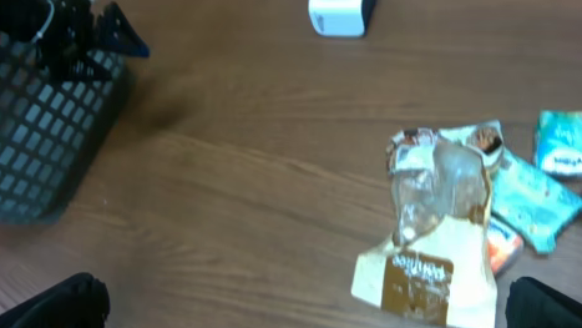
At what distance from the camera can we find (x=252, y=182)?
601 millimetres

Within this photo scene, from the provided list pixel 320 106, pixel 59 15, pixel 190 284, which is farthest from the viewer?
pixel 320 106

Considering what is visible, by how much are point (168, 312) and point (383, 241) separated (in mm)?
307

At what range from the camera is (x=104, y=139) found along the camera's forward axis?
2.531 ft

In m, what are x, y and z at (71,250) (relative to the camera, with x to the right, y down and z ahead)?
(-0.360, 0.141, 0.690)

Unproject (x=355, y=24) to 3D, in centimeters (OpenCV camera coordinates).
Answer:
(10.2, -21.8, 61.8)

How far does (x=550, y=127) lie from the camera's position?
43.6 centimetres

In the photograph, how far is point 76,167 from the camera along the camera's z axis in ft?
2.412

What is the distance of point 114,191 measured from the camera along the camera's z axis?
70.8cm

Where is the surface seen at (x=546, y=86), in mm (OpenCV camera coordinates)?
(323, -98, 487)

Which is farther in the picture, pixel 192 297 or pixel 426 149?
pixel 192 297

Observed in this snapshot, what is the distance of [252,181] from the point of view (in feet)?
1.974

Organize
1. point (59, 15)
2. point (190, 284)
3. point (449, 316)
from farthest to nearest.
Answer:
point (190, 284) → point (59, 15) → point (449, 316)

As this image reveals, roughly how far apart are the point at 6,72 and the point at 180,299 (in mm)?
413

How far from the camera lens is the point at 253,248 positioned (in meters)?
0.554

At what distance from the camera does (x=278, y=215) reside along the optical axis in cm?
56.1

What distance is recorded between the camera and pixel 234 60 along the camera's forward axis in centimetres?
73.0

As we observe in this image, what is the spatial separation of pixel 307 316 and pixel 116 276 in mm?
314

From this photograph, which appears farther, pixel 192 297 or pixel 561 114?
pixel 192 297

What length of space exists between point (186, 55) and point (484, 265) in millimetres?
641

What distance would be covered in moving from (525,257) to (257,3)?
0.631 meters

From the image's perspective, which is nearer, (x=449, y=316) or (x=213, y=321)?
(x=449, y=316)

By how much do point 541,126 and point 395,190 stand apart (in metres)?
0.182
